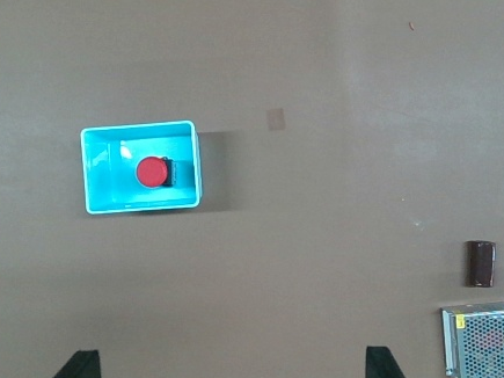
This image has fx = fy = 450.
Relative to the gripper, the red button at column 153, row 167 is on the left.
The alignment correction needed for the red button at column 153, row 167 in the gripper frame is 5.0in left and 2.2in up.
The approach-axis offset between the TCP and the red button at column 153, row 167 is 15.5in.
